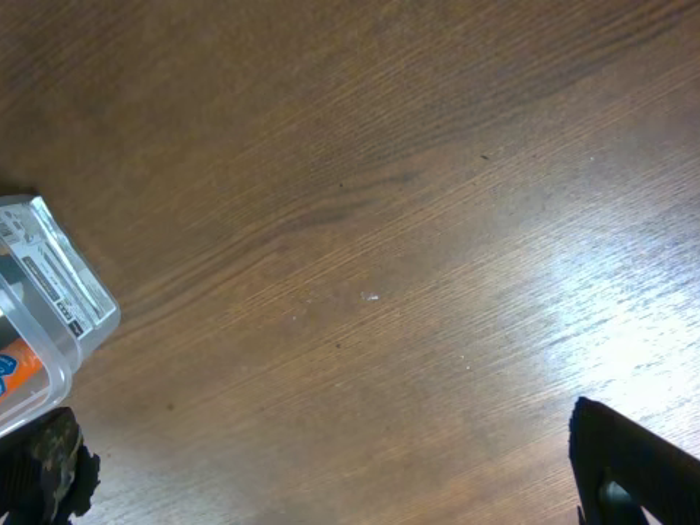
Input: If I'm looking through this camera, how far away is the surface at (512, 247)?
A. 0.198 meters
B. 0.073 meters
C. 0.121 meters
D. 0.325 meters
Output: D
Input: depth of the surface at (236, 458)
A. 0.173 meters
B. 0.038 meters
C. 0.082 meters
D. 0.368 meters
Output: D
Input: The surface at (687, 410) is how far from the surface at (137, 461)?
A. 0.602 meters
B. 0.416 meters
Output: B
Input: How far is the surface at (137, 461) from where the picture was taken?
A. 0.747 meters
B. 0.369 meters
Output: B
